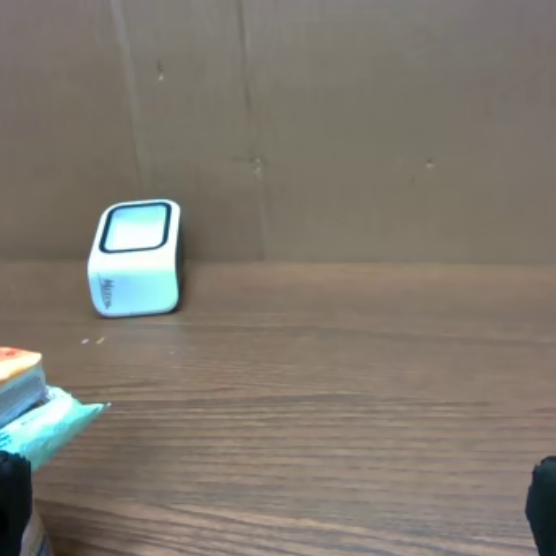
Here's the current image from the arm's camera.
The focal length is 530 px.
Could a parallel gripper set to 200 millimetres close around the white scanner seen at x=138, y=256?
a) No
b) Yes
b)
What's the distance to the white scanner seen at x=138, y=256 from the camera position?
a) 341 millimetres
b) 534 millimetres
c) 1313 millimetres
d) 838 millimetres
b)
